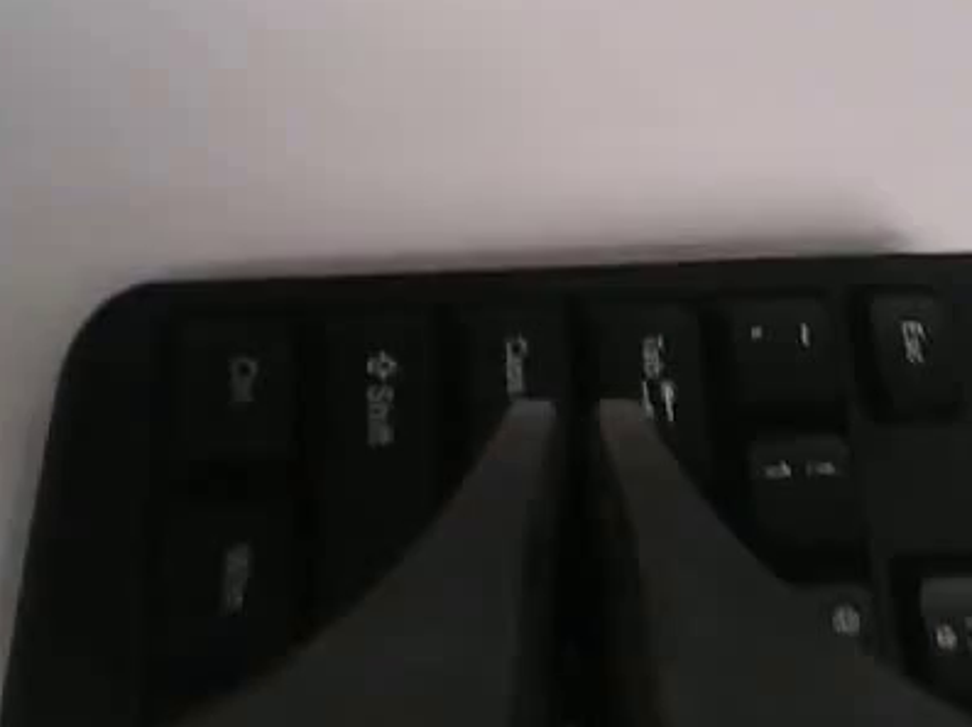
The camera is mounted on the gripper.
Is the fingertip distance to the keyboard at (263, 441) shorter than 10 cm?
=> Yes
